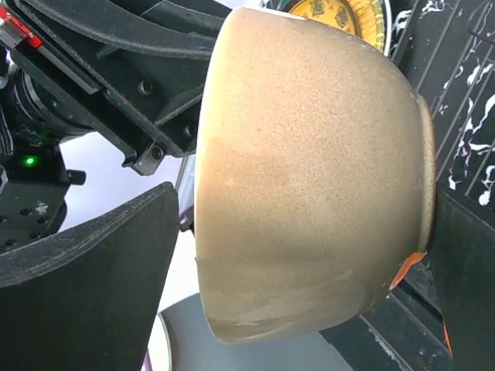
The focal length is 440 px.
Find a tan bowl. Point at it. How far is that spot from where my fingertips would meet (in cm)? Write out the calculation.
Where the fingertips would meet: pixel (300, 190), depth ≈ 14.9 cm
Tan bowl: pixel (315, 157), depth ≈ 10.7 cm
Forward = object depth - fingertip depth = 10.7 - 14.9 = -4.2 cm
Right of the fingertips ≈ 0.4 cm
Down from the fingertips ≈ -1.3 cm
Total distance = sqrt(forward^2 + right^2 + down^2) = sqrt((-4.2)^2 + 0.4^2 + (-1.3)^2) = 4.4 cm
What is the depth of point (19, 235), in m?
0.279
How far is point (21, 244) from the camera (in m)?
0.284
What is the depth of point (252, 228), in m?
0.103
